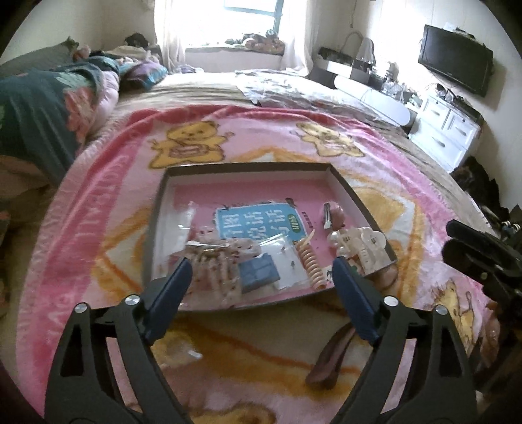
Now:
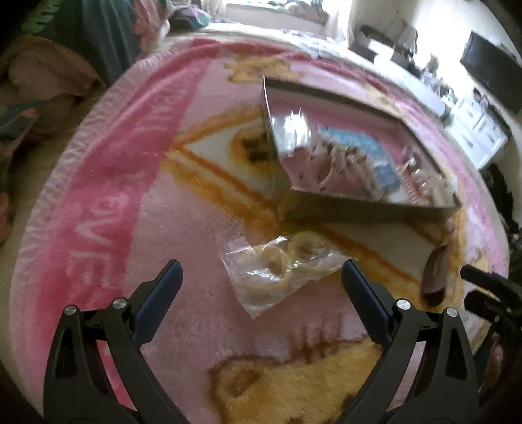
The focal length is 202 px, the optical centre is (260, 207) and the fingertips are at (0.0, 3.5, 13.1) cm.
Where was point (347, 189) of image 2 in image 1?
[202, 298]
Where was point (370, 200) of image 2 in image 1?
[220, 309]
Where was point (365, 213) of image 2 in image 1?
[229, 313]
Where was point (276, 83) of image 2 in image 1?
[181, 170]
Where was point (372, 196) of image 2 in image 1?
[223, 304]
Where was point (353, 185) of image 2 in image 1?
[209, 293]
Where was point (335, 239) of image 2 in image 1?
[205, 334]
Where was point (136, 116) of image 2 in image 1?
[77, 220]
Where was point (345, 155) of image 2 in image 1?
[205, 261]
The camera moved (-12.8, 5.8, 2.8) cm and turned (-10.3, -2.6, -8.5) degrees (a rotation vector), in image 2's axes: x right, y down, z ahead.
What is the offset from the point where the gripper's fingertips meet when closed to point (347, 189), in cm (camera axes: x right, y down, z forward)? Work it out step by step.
Same point in image 1: (202, 298)
Lens distortion: too large to triangulate
Depth ≈ 15.7 cm
Right of the camera ≈ 7.3 cm
Down from the camera ≈ -1.6 cm
Offset = (right, down, depth) - fingertips = (7.3, -1.6, 15.7) - (0.0, 3.5, 13.1) = (7.3, -5.1, 2.6) cm
Between the fingers? no
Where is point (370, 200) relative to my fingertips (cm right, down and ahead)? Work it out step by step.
Same point in image 1: (220, 309)
Lens distortion: too large to triangulate
Depth ≈ 14.4 cm
Right of the camera ≈ 8.8 cm
Down from the camera ≈ -0.6 cm
Offset = (right, down, depth) - fingertips = (8.8, -0.6, 14.4) - (0.0, 3.5, 13.1) = (8.8, -4.1, 1.3) cm
Between the fingers? no
